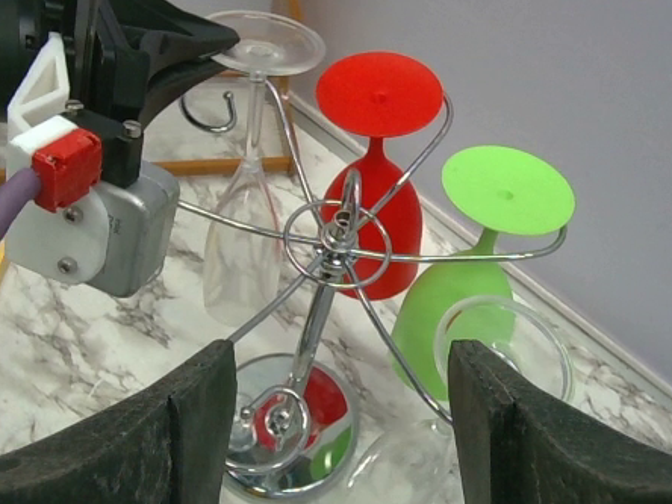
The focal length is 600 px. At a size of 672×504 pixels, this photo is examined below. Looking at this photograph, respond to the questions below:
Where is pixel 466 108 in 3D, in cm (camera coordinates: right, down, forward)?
(14.5, -15.8, 65.5)

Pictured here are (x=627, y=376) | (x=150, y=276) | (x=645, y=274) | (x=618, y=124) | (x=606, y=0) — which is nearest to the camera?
(x=150, y=276)

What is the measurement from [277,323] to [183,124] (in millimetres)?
299

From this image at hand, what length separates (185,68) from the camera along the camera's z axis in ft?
0.928

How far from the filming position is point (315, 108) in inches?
32.37

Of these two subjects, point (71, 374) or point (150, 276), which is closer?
point (150, 276)

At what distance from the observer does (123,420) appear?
0.095m

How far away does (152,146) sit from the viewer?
0.741 m

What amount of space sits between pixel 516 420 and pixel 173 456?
0.056 meters

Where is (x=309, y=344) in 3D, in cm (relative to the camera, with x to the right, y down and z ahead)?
(-1.5, 5.4, 34.9)

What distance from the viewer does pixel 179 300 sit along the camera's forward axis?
634mm

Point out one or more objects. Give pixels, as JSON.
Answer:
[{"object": "red glass", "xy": [401, 229]}, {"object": "wire rack", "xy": [262, 463]}, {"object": "green glass", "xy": [451, 283]}]

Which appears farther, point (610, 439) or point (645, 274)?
point (645, 274)

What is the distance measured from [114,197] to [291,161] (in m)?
0.550

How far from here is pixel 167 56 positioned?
0.259 m

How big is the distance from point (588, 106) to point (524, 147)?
8.8 cm

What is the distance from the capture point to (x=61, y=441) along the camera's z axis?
8.7cm

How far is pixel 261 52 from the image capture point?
317 millimetres
